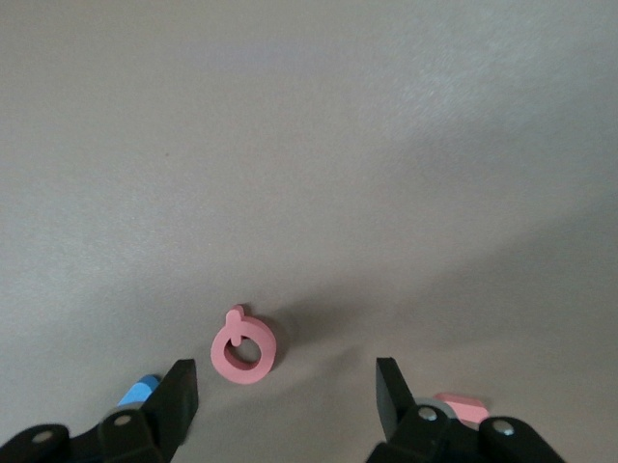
The camera sees the spot at [33, 286] at a depth of 19.6 cm.
From where the picture was taken, the spot at [300, 47] is about 17.6 cm away.
The estimated distance from the spot at [579, 449] to the spot at [33, 286] is 29.5 cm.
By my estimate, the spot at [554, 301] is 18.1 cm from the camera.
